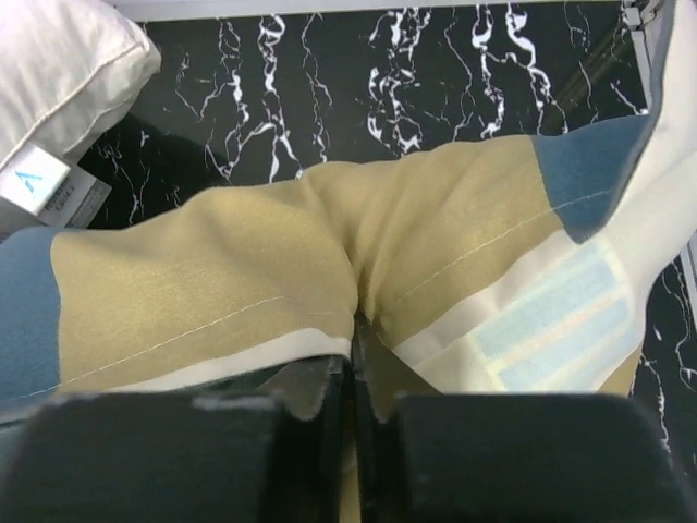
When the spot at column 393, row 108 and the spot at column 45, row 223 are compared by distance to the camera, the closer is the spot at column 45, row 223.
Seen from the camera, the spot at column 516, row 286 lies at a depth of 13 cm.
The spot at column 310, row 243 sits 14 cm from the camera.
